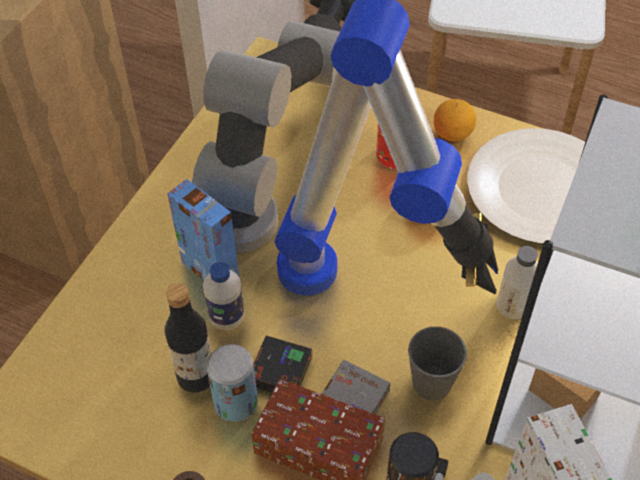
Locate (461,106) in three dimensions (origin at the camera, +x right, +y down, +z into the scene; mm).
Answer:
(255, -241, 1737)

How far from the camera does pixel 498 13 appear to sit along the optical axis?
2445mm

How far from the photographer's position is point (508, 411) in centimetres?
144.2

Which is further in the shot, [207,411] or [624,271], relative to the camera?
[207,411]

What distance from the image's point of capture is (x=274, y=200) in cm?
166.0

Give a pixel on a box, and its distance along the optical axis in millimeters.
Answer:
(280,363), 1473 millimeters

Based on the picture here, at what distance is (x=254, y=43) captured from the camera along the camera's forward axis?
1.949 metres

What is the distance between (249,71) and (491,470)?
0.693 metres

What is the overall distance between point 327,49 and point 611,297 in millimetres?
695

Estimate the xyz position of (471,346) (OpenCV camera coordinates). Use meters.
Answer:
(0.239, 0.168, 1.519)

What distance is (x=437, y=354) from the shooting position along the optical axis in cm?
147.1

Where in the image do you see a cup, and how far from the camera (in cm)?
[435, 359], 148.0 cm

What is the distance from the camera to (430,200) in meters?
1.210

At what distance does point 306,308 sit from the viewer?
1.564 m

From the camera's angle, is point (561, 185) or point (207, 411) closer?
point (207, 411)

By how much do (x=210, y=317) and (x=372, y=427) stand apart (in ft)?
1.088

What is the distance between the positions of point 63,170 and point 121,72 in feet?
0.928

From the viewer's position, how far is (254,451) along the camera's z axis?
1.406 m

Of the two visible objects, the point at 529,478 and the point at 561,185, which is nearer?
the point at 529,478
